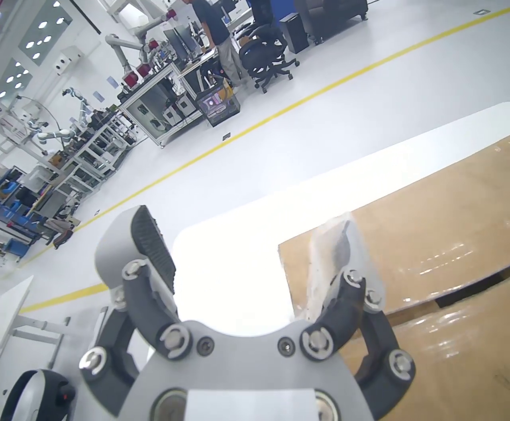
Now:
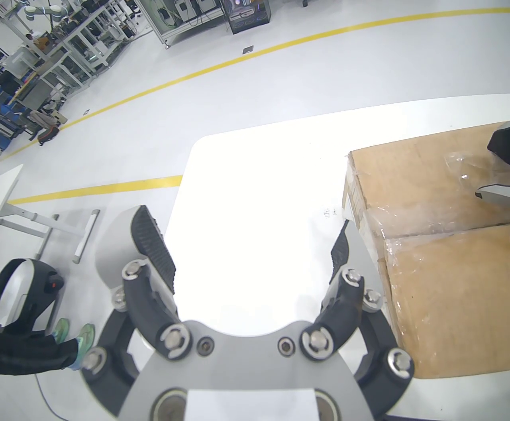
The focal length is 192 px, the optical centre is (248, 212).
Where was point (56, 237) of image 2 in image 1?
[68, 342]
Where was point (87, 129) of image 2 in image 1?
[97, 227]
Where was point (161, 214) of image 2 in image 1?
hidden
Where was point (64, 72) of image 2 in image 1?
[76, 181]
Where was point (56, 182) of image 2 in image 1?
[69, 283]
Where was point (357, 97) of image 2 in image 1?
[326, 152]
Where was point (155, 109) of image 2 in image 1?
[155, 199]
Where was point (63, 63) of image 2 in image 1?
[75, 174]
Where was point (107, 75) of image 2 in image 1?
[115, 178]
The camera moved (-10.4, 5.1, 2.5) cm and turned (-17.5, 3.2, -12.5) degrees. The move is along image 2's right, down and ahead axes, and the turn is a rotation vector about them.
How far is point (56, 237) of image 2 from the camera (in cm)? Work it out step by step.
Same point in image 1: (68, 342)
Lens distortion: too large to triangulate
Depth by eye ≈ 171.6 cm
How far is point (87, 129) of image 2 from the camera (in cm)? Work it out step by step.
Same point in image 1: (97, 227)
Lens distortion: too large to triangulate
Depth by eye ≈ 249.5 cm
